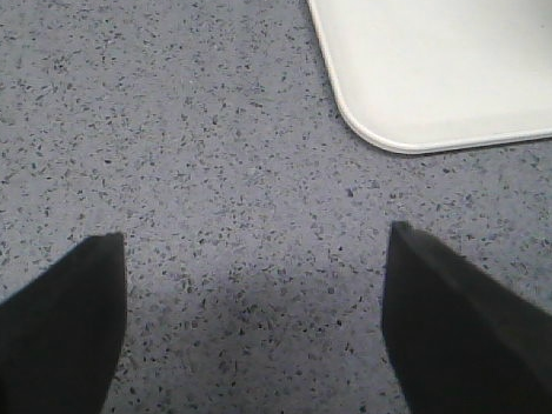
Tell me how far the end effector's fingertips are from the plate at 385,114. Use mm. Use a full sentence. The distance from the fingertips to the plate at 385,114 is 195 millimeters.
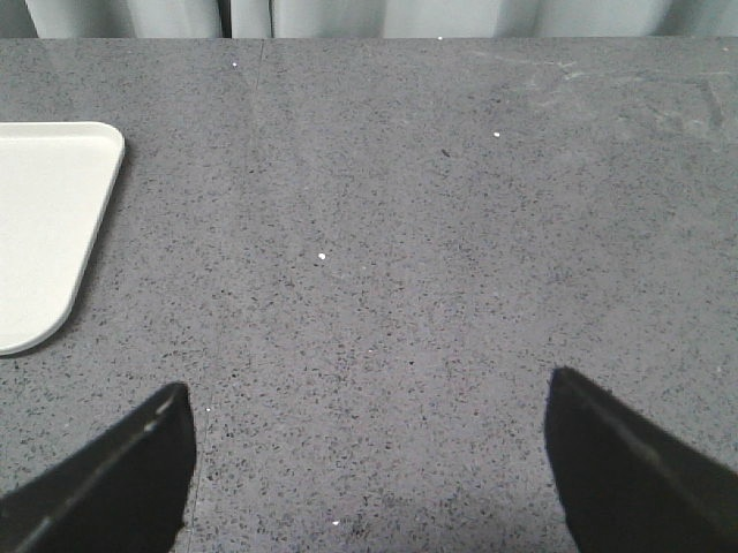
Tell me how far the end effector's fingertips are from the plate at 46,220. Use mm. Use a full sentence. The distance from the fingertips to the plate at 46,220 is 387 millimeters.
